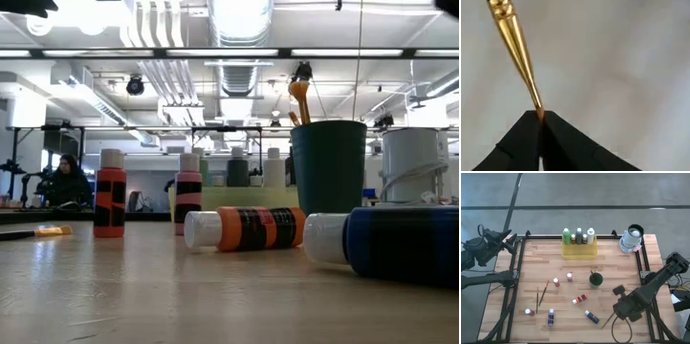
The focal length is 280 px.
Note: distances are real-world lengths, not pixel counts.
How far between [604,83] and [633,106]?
0.035m

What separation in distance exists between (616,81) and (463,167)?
0.154m

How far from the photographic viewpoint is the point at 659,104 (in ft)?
0.863

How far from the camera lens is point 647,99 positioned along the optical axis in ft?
0.850

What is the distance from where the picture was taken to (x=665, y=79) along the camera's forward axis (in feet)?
0.842

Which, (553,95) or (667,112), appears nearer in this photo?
(553,95)

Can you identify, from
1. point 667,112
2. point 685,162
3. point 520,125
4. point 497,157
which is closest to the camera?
point 497,157

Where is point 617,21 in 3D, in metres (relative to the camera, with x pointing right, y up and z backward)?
(0.032, 0.050, -0.231)

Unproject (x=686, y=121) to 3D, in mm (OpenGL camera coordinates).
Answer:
(96, -32, -275)

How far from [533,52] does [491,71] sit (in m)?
0.037

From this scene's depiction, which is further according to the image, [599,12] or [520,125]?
[599,12]

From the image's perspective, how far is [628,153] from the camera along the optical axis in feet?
0.894

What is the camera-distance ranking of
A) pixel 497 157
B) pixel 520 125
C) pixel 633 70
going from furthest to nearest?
pixel 633 70, pixel 520 125, pixel 497 157

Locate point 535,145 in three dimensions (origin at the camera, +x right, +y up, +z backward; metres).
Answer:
(-0.011, -0.016, -0.076)

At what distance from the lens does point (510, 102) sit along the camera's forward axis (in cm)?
23.1

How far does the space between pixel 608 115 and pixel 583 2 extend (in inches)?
3.89

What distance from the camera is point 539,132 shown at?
8.7 cm

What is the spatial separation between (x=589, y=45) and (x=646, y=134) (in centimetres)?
10.0

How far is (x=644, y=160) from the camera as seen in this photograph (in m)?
0.279

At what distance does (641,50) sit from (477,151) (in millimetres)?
163

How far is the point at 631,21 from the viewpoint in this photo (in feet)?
0.766

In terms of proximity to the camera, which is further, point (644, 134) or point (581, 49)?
point (644, 134)

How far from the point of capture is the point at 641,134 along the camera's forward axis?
26.9 cm
